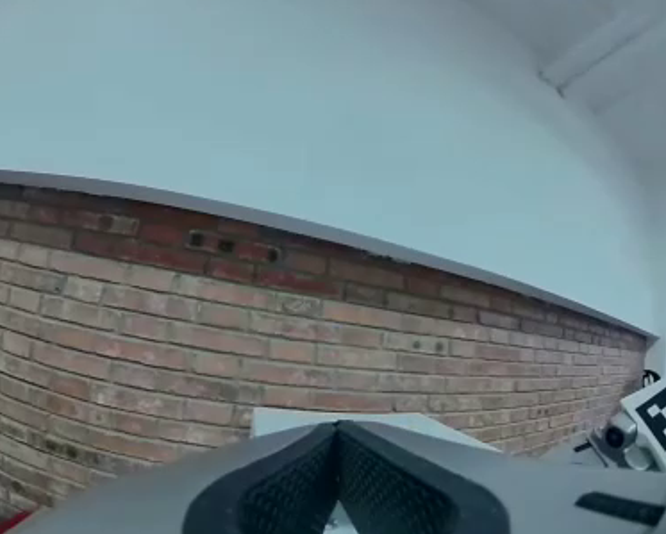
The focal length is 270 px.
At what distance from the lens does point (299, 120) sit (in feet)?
2.07

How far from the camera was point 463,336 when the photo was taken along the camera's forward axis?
815mm

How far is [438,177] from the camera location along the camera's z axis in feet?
2.43

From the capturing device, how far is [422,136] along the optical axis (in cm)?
75.8

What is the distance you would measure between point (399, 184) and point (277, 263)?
1.226ft

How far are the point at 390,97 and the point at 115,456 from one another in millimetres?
1234

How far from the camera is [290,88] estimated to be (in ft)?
2.11

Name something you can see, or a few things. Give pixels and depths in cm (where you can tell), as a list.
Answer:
- brick wall [113,327]: 52.2 cm
- microwave [415,424]

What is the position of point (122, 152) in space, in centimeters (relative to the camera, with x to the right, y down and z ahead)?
(-45.1, -25.8, 47.8)

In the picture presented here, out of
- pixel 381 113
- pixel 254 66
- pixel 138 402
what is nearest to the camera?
pixel 138 402

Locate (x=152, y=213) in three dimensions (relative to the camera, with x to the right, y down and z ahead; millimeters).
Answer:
(-455, -145, 608)

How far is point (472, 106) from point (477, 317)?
78.8cm

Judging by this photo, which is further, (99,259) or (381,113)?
(381,113)

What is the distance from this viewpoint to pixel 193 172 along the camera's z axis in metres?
0.52

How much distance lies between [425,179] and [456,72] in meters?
0.63

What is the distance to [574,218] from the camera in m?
1.02

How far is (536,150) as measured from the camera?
1.01 m

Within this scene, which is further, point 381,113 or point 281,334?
point 381,113
